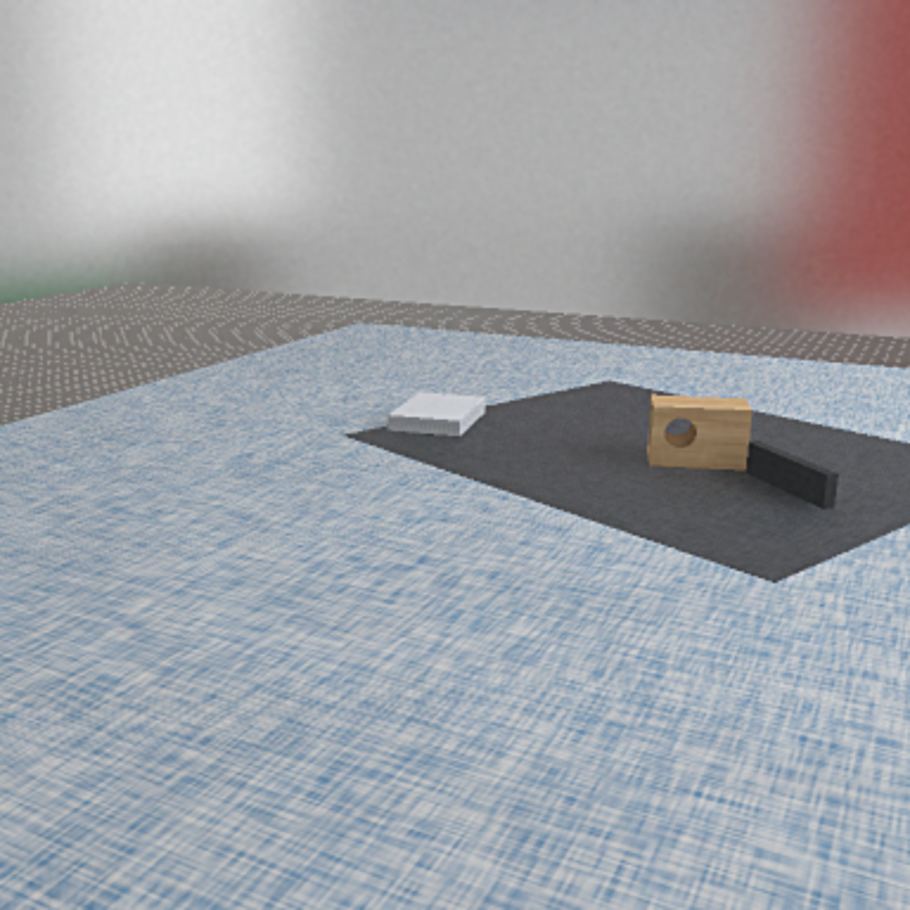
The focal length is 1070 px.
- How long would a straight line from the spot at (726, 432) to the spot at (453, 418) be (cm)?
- Roughly 20.8 cm.
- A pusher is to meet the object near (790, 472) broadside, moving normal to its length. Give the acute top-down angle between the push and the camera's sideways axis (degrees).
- Roughly 21°.
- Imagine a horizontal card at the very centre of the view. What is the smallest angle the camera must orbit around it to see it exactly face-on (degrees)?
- Roughly 74°.
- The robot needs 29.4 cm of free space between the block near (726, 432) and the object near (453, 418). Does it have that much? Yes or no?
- No.
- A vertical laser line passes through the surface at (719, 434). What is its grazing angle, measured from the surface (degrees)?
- Roughly 0°.
